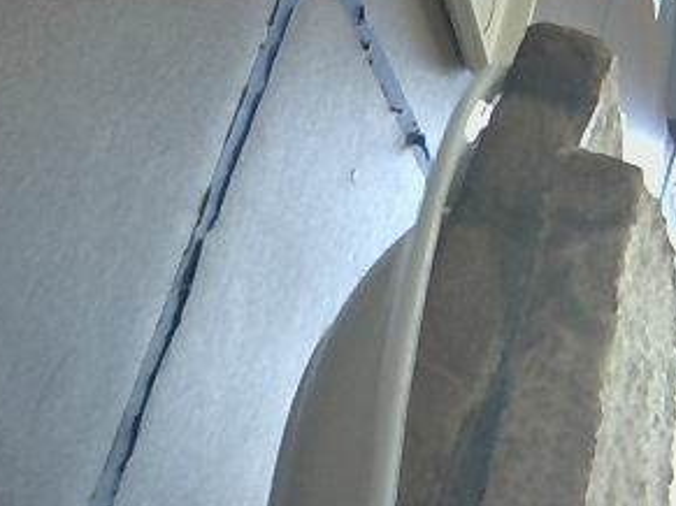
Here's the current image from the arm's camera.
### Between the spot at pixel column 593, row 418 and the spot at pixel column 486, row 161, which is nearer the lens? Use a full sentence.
Out of the spot at pixel column 486, row 161 and the spot at pixel column 593, row 418, closest to the camera is the spot at pixel column 593, row 418.

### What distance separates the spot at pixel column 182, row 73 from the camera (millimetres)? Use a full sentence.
Relative to the camera, the spot at pixel column 182, row 73 sits at a depth of 278 mm.

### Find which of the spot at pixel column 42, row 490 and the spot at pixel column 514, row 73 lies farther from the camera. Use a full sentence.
Comparing how far the spot at pixel column 42, row 490 and the spot at pixel column 514, row 73 are from the camera, the farther is the spot at pixel column 42, row 490.

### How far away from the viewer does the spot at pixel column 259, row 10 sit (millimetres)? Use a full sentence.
Seen from the camera, the spot at pixel column 259, row 10 lies at a depth of 311 mm.

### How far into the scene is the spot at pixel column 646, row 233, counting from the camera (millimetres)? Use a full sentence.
The depth of the spot at pixel column 646, row 233 is 155 mm.

